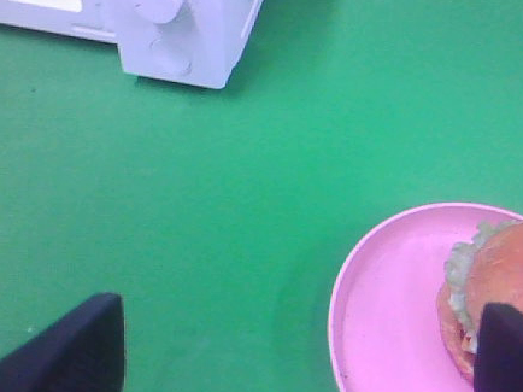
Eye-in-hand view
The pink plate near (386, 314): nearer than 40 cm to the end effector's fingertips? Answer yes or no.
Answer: yes
